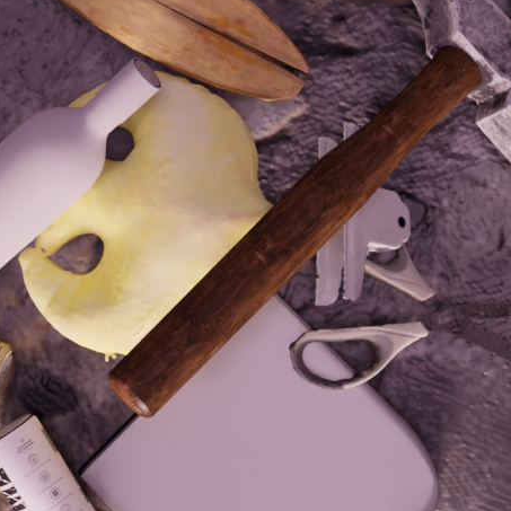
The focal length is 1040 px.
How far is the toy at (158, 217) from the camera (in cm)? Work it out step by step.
Endpoints: (237, 113), (63, 336)
True span ≈ 16.3 cm
Apparent span = √((237 - 63)² + (336 - 113)²) = 283 px
Distance = focal length × true span / apparent span = 1040 × 16.3 / 283 = 59.9 cm
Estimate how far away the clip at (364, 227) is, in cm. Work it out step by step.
Endpoints: (330, 137), (326, 305)
True span ≈ 9.6 cm
Apparent span = √((330 - 326)² + (305 - 137)²) = 168 px
Distance = focal length × true span / apparent span = 1040 × 9.6 / 168 = 59.4 cm
